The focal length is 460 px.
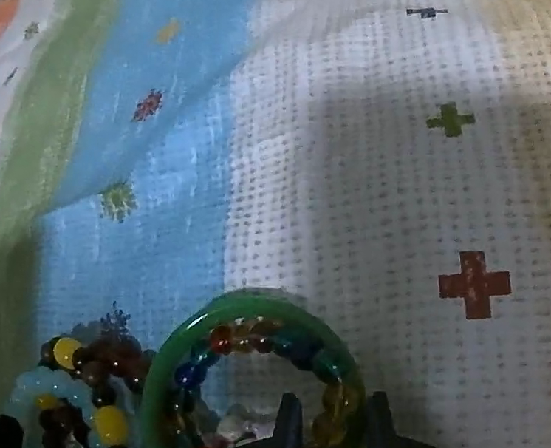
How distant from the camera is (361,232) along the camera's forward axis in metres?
0.141

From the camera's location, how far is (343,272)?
5.45 inches

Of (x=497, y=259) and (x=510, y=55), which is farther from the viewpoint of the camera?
(x=510, y=55)

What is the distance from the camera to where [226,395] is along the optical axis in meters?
0.143

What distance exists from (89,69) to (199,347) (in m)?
0.221

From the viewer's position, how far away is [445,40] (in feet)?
0.514

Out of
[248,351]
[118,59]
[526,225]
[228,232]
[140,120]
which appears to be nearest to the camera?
[526,225]

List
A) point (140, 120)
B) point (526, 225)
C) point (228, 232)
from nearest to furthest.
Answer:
1. point (526, 225)
2. point (228, 232)
3. point (140, 120)

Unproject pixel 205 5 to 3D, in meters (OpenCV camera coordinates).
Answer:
(-0.044, -0.129, 0.244)

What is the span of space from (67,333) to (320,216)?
127 millimetres

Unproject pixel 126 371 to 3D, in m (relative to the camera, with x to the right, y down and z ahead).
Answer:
(-0.057, 0.052, 0.157)

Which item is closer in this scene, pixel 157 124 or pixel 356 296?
pixel 356 296

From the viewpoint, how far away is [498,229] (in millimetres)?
122

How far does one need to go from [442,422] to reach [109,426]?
4.36 inches

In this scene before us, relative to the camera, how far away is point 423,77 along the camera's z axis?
15.4 cm

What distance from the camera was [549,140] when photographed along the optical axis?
12.5cm

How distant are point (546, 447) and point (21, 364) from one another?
226mm

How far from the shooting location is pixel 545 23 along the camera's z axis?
142 millimetres

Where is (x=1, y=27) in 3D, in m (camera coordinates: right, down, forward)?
(-0.335, -0.249, 0.440)

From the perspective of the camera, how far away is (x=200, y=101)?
7.97 inches

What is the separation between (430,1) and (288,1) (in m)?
0.073

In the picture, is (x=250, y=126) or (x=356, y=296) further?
(x=250, y=126)

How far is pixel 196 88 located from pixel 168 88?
22mm
